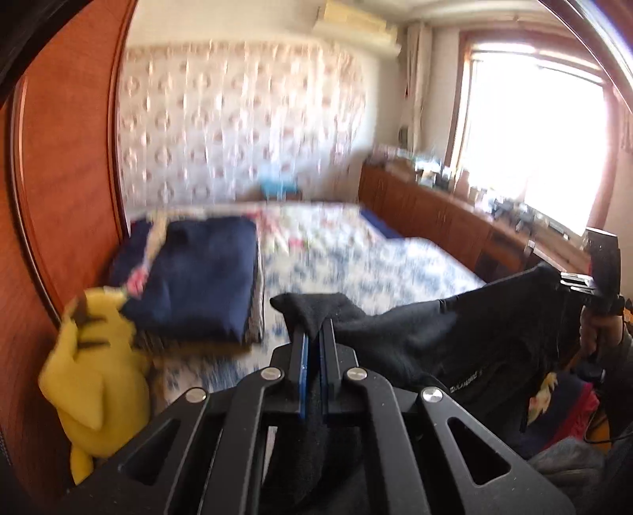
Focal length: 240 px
how far away is the wooden sideboard near column 455, row 210 from the camera in this shot
Report lengths in meters. Number only.
1.4

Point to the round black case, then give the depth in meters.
no round black case in this image

